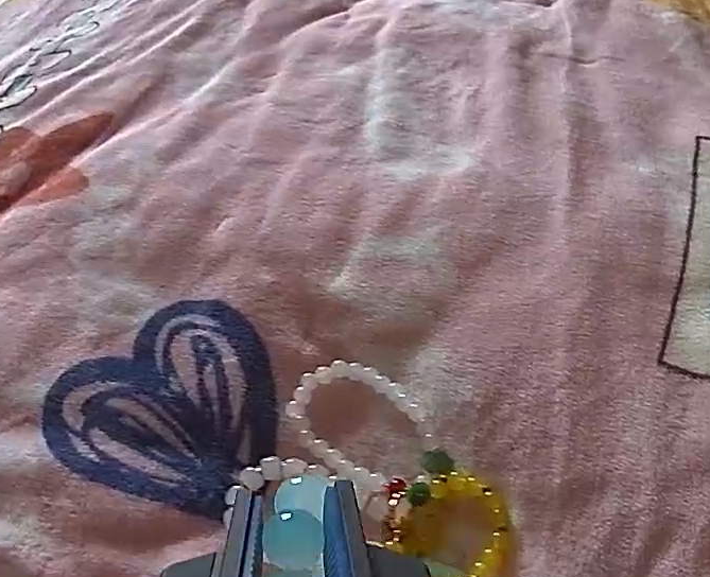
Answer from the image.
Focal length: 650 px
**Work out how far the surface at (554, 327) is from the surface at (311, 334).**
My estimate is 0.112 m.

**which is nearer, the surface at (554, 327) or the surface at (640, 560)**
The surface at (640, 560) is in front.

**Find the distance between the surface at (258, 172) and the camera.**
Approximately 0.387 m.

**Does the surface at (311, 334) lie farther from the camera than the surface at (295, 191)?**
no

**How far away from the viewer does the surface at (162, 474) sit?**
Roughly 0.270 m.

